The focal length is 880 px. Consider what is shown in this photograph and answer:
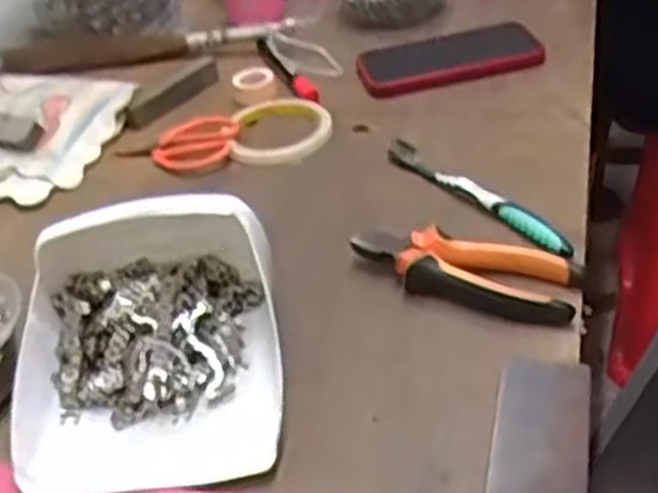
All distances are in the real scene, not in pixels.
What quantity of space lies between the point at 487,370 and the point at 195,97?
436mm

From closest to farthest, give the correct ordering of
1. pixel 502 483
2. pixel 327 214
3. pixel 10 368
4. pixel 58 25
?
pixel 502 483
pixel 10 368
pixel 327 214
pixel 58 25

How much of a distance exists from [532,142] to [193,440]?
1.278ft

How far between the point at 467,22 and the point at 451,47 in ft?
0.149

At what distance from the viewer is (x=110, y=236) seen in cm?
57.8

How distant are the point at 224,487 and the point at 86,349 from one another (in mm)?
136

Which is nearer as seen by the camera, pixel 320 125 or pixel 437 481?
pixel 437 481

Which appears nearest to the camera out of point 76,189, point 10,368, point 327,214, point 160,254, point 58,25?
point 10,368

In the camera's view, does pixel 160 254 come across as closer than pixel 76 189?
Yes

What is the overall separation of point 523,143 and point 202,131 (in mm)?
274

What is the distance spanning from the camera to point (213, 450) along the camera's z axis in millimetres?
485

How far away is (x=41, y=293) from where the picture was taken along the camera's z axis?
1.837 ft

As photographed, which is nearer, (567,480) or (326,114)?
(567,480)

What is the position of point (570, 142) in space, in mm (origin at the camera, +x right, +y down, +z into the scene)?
(194, -84, 715)

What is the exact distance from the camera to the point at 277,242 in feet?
2.125

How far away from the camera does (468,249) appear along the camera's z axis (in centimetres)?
58.6

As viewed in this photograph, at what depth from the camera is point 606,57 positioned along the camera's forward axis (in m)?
1.399

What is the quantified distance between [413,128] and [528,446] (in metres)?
0.356

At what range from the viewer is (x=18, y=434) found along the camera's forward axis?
0.489 meters

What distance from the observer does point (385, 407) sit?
51.0 cm

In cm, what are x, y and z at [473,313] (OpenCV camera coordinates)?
(9.2, 4.3, 56.5)

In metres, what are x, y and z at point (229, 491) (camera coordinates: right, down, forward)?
(-0.053, 0.129, 0.463)

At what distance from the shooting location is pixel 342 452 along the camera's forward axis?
48.3 cm
